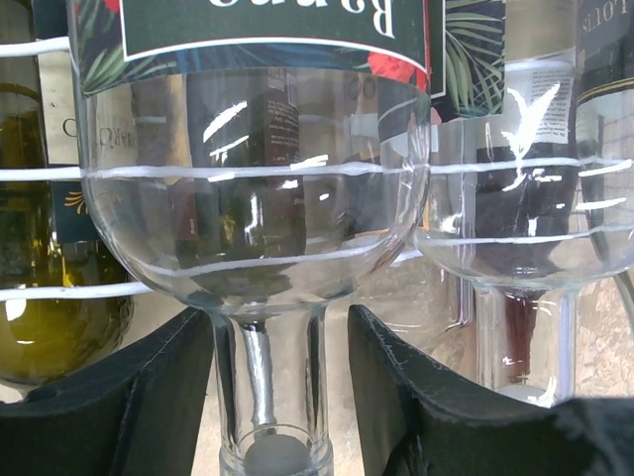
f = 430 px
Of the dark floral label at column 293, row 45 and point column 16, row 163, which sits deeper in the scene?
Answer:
point column 16, row 163
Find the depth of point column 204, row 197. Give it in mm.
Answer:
83
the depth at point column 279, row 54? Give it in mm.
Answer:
78
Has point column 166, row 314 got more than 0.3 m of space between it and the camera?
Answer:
No
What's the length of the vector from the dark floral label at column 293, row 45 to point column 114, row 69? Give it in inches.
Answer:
1.4
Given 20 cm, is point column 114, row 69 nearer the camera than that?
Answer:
Yes
